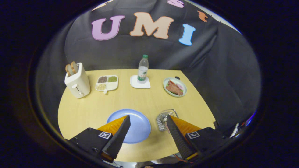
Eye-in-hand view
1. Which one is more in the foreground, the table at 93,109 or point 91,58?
The table at 93,109
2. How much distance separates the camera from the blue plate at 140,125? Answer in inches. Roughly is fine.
13 in
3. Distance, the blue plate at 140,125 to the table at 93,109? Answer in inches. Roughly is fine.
11 in
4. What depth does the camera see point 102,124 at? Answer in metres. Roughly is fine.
0.28 m
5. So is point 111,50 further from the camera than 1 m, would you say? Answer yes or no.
No
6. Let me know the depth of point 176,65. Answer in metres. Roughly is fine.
0.81 m
